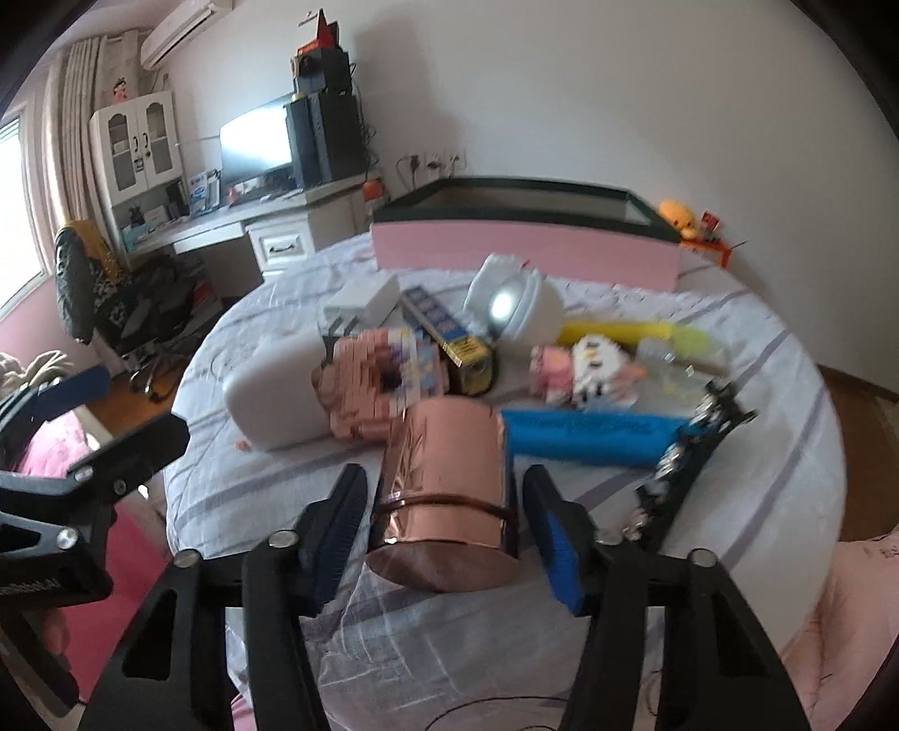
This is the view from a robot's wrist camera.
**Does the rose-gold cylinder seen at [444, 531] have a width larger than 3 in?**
no

